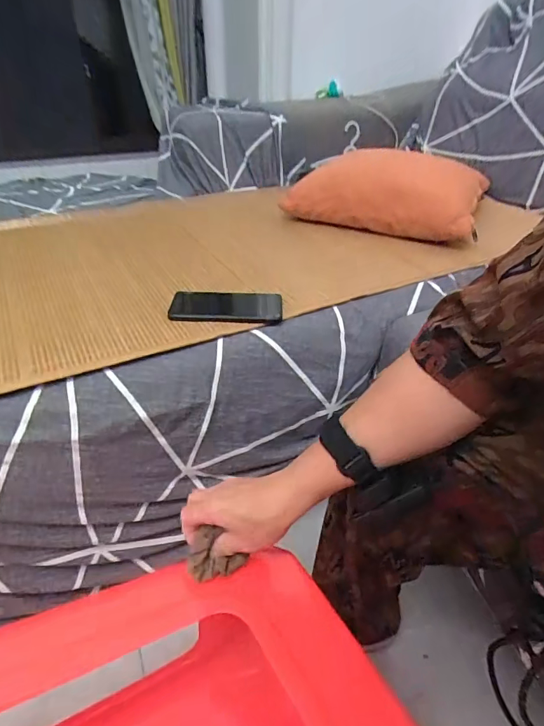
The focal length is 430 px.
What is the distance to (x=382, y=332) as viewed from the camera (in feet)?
2.15

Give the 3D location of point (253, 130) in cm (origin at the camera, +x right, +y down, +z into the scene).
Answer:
(-4.6, -59.7, 111.3)

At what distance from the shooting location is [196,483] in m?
0.62

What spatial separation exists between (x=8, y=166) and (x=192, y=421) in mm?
2159

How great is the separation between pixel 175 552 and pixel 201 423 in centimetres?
25.1

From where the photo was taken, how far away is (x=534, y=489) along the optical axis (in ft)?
1.13

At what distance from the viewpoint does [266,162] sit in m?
1.23

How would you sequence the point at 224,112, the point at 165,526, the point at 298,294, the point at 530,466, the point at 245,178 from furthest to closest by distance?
the point at 245,178 > the point at 224,112 > the point at 298,294 > the point at 165,526 > the point at 530,466

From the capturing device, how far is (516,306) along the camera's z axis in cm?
26.8

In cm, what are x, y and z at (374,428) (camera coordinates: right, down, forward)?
(8.3, 5.3, 35.1)

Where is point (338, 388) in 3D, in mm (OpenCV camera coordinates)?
(100, 39, 653)

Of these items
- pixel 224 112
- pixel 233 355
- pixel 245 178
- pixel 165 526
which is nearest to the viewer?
pixel 233 355

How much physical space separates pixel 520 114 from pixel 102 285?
97.1 cm

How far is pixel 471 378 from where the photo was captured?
320mm

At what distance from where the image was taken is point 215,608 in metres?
0.40

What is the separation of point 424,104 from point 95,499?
127.8cm

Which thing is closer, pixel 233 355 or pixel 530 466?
pixel 530 466

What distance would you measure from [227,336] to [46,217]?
1.954 feet

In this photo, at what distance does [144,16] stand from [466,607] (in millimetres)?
2591

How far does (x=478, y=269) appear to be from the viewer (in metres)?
0.77

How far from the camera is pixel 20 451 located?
1.615 ft

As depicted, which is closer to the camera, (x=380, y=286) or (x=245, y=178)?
(x=380, y=286)

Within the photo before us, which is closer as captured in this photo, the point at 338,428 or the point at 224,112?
the point at 338,428
